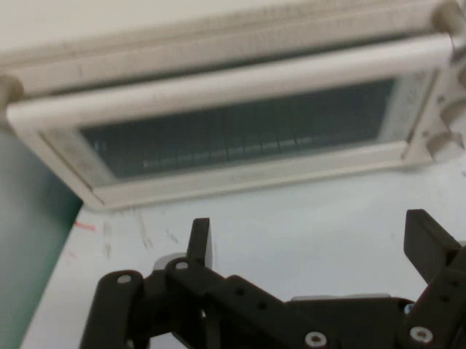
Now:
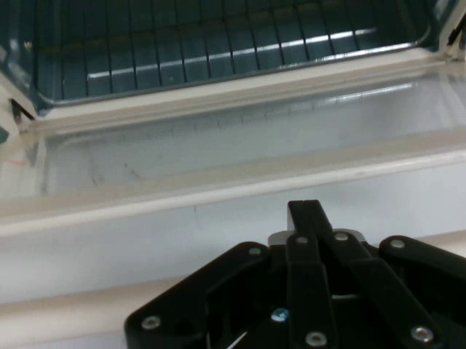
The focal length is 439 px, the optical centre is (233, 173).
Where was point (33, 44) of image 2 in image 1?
[107, 143]
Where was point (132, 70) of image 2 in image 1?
[174, 157]
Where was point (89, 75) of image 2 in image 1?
[144, 164]
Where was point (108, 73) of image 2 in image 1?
[157, 162]
